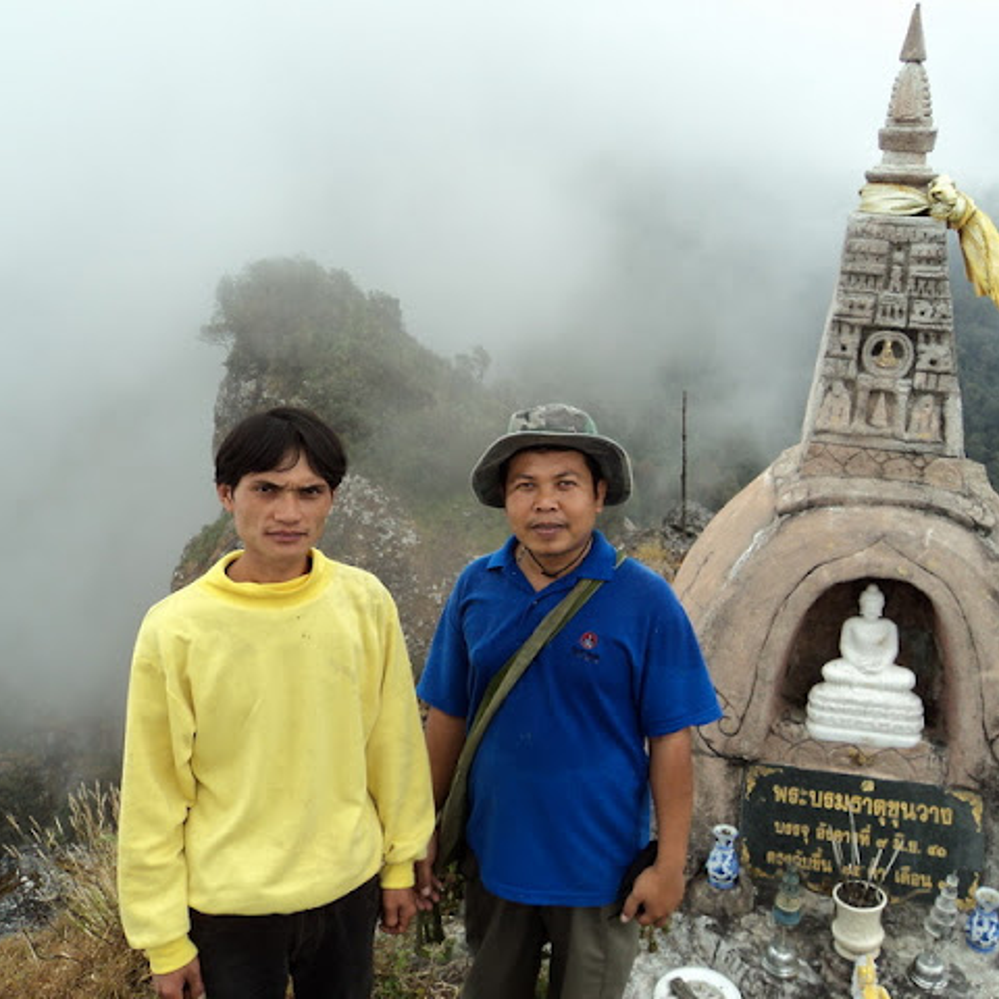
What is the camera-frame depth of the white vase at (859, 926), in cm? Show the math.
Opposite edges: (854, 879), (854, 962)
Real size parallel to the image plane ≈ 34.7 cm
Size in pixels = 962 − 879 = 83 px
Focal length ≈ 910 px
Depth = focal length × real size / size in pixels = 910 × 34.7 / 83 = 380.4 cm
